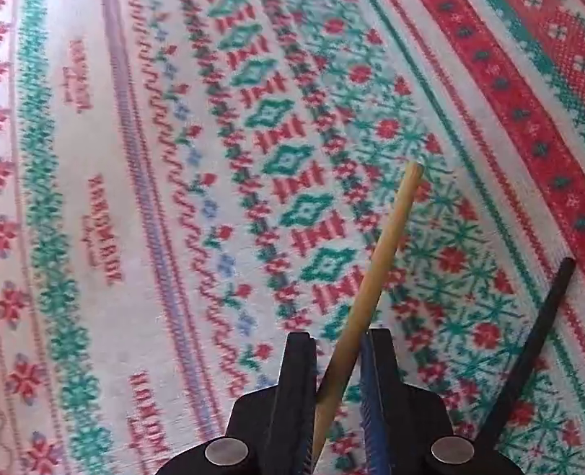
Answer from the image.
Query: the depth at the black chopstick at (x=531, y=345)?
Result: 4.9 in
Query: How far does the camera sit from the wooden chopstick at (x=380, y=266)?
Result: 5.3 in
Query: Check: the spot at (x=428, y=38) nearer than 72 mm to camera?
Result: no
